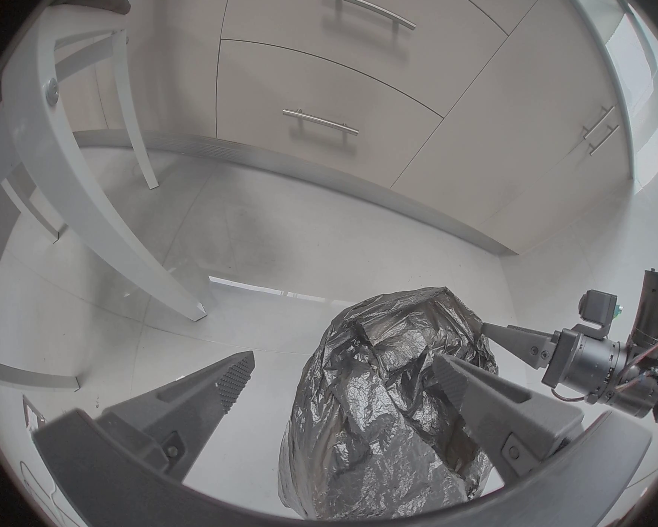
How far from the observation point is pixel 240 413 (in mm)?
267

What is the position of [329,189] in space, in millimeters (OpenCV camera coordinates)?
(-1, -228, 573)

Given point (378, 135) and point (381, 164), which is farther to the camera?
point (381, 164)

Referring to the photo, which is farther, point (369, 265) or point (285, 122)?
point (369, 265)

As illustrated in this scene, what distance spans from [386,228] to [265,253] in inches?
14.52

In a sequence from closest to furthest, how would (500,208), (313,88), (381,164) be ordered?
(313,88)
(381,164)
(500,208)

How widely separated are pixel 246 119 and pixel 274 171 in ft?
0.65

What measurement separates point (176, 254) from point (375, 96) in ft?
1.66

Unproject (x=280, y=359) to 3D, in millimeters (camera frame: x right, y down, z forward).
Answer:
(-90, 176, 332)

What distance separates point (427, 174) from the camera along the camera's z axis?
0.43 meters

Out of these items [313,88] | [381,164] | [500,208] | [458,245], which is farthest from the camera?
[458,245]

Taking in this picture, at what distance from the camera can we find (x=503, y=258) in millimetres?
808

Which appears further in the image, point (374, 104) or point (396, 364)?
point (374, 104)

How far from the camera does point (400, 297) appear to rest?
18.3 cm

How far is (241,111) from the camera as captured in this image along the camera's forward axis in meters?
0.32

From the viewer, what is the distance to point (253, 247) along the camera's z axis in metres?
0.41

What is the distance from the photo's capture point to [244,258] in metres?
0.40

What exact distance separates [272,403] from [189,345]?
18.0cm

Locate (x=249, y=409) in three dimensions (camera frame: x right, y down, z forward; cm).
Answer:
(-14.1, 25.2, 27.5)

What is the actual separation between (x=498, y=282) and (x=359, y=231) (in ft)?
2.49

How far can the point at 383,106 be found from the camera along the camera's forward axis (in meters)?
0.30

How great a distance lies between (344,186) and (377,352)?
0.52 metres

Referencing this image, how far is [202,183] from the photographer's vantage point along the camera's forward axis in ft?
1.43
